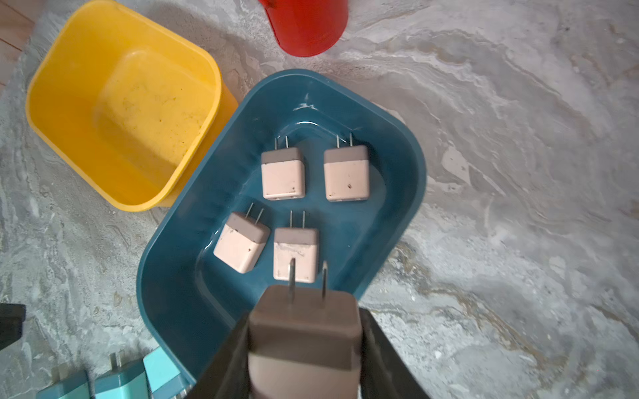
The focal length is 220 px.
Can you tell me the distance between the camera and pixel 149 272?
200mm

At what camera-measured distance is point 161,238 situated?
20.0cm

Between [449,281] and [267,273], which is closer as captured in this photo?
[449,281]

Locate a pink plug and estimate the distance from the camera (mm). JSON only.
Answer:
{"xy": [304, 321], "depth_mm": 75}

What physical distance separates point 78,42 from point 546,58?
0.516m

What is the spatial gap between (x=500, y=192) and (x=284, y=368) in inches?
8.99

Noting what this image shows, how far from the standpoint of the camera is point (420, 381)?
195mm

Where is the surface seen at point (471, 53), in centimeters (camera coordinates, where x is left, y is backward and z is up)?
(-16.3, -22.4, 13.5)

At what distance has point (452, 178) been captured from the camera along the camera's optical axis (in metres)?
0.211

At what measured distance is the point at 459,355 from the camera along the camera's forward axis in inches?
7.54

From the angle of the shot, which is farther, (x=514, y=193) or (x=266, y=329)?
(x=514, y=193)

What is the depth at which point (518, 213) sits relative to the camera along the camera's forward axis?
196 mm

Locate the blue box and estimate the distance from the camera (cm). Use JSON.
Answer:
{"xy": [166, 242], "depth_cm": 20.6}

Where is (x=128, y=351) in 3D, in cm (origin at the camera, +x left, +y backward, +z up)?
(21.3, -26.3, -17.0)

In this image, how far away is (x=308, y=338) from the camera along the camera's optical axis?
7.3 centimetres

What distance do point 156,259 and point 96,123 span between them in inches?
9.67

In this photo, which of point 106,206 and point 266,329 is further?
point 106,206

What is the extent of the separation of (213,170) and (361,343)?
0.599 ft

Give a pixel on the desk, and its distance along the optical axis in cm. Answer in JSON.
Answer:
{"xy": [519, 172], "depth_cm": 20.0}

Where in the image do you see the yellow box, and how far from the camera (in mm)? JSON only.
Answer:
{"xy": [44, 114], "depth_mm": 269}

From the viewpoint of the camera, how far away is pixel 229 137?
0.198 meters
